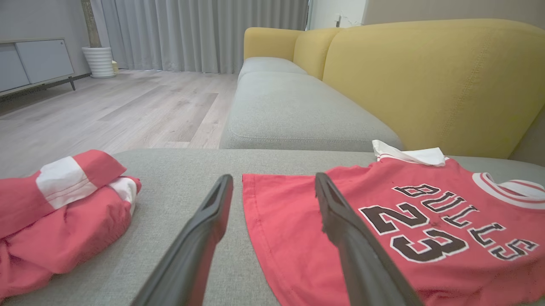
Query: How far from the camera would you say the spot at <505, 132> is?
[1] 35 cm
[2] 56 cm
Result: [2]
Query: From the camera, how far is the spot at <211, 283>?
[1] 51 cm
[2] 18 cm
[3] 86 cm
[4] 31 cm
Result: [2]
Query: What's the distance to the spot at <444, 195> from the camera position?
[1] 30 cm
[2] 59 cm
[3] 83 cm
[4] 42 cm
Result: [1]
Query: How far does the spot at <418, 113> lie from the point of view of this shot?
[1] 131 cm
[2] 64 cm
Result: [2]
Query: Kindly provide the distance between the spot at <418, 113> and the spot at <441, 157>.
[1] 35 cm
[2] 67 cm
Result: [1]
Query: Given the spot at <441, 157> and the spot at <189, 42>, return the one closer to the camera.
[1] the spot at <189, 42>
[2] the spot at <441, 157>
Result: [2]
